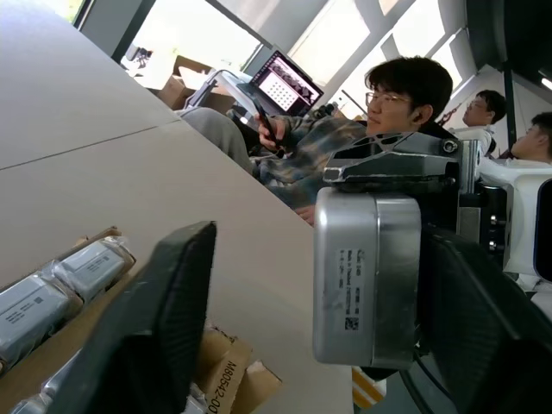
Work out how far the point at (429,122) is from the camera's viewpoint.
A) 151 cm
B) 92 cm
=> B)
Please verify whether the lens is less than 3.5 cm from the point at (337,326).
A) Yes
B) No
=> B)
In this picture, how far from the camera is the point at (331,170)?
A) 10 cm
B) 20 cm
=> A)
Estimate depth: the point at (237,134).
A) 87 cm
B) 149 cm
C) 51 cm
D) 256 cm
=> A)
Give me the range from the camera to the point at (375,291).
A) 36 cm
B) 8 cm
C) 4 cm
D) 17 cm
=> B)
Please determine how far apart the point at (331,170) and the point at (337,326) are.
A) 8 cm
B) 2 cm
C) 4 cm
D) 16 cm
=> C)
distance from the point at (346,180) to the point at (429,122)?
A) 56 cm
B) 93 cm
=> B)
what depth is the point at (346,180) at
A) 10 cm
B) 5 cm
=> A)
